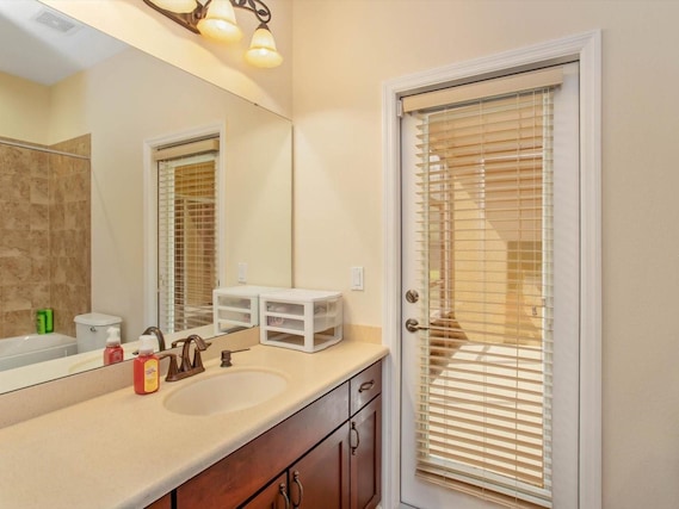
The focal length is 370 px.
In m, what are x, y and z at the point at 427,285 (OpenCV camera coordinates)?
(0.41, 0.15, 1.75)

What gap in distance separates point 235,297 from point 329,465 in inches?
32.5

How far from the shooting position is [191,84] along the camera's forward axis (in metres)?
1.52

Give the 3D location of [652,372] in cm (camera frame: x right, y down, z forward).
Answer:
(109, 41, 129)

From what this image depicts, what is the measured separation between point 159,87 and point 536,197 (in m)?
1.53

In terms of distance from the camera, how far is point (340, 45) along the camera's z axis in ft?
6.24

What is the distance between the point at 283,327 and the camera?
1769mm

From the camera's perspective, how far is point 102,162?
4.11 ft

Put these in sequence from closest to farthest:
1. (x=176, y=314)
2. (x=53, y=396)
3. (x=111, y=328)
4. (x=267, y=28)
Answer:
(x=53, y=396) → (x=111, y=328) → (x=176, y=314) → (x=267, y=28)

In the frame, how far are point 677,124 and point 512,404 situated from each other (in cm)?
118

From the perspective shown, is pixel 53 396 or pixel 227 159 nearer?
pixel 53 396

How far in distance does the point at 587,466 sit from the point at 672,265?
2.59ft

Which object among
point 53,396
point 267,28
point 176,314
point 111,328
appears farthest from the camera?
point 267,28

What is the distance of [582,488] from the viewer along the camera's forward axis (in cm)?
139

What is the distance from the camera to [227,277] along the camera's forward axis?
1.75m

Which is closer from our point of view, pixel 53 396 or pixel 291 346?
pixel 53 396

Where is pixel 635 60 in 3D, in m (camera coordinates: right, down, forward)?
(1.04, -0.68, 1.30)

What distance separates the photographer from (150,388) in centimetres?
121

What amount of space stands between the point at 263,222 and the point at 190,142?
52cm

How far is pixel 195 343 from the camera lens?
1448 mm

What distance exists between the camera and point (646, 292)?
1295 millimetres

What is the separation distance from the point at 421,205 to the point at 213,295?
1034 mm

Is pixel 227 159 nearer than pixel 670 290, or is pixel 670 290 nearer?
pixel 670 290
